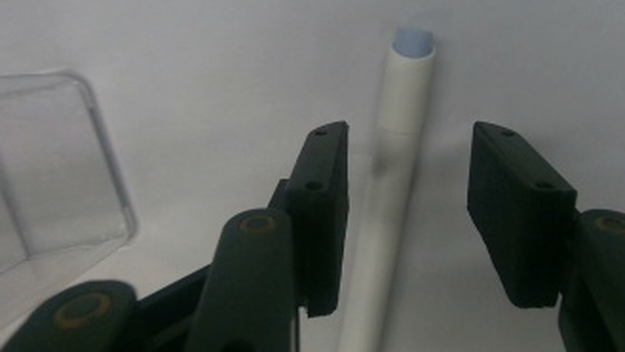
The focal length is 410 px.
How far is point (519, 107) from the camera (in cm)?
12.1
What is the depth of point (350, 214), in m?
0.134
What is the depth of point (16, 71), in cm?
13.7
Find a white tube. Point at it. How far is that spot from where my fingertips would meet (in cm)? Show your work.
Where the fingertips would meet: pixel (396, 153), depth ≈ 11.2 cm
White tube: pixel (411, 58), depth ≈ 11.1 cm
Ahead = object depth - fingertip depth = 11.1 - 11.2 = -0.1 cm
Right of the fingertips ≈ 0.4 cm
Down from the fingertips ≈ -2.6 cm
Distance = √(ahead² + right² + down²) = √((-0.1)² + 0.4² + (-2.6)²) = 2.6 cm
